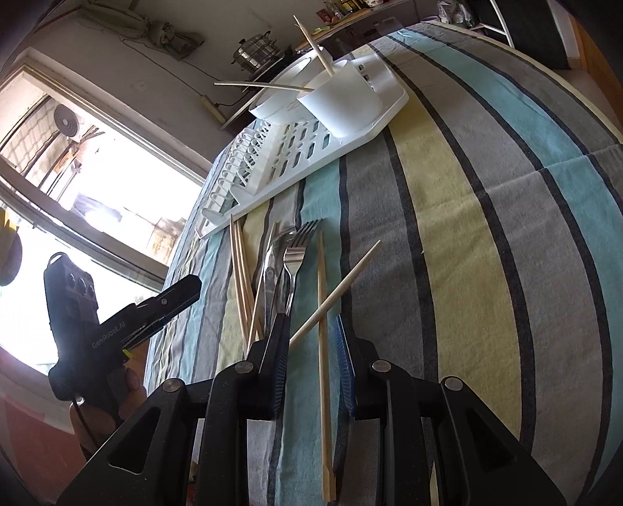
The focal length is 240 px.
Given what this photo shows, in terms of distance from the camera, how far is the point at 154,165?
1.088m

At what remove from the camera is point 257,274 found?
0.754 ft

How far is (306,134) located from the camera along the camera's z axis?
0.293 m

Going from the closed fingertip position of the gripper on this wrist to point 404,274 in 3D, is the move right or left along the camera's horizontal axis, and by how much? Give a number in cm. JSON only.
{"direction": "right", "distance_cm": 5.4}

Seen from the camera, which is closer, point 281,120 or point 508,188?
point 508,188

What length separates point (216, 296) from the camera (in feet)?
0.893

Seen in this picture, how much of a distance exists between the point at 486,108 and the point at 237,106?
1.484 metres

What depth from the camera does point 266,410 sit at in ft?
0.218

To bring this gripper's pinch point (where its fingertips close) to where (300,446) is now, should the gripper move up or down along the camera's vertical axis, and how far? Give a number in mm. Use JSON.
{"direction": "down", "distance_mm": 82}

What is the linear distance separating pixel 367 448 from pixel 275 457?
0.072 meters

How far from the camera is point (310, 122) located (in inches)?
12.02

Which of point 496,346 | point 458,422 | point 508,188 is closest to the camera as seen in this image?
point 458,422

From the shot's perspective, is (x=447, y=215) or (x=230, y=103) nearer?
(x=447, y=215)

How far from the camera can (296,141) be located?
305 millimetres

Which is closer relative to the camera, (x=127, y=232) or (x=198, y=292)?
(x=198, y=292)

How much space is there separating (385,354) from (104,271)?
1148 millimetres

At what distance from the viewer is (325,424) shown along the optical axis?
116 mm

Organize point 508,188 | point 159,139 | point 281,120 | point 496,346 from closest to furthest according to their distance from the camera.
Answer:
point 496,346
point 508,188
point 281,120
point 159,139

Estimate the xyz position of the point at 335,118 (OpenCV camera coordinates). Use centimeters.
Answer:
(2.4, -13.6, 19.8)

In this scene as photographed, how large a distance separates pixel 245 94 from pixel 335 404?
1.700 meters

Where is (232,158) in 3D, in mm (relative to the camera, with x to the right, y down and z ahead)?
(-183, -245, 512)

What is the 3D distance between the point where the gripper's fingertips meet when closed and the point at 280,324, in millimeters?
25

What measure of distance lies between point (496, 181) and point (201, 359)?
31.6 centimetres

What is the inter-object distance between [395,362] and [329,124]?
8.42 inches

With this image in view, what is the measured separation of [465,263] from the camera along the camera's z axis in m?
0.108

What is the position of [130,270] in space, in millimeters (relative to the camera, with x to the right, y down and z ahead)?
(-783, 38, 833)

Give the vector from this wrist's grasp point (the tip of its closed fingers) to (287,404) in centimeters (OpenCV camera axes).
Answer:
(-1.6, 6.1, 1.3)
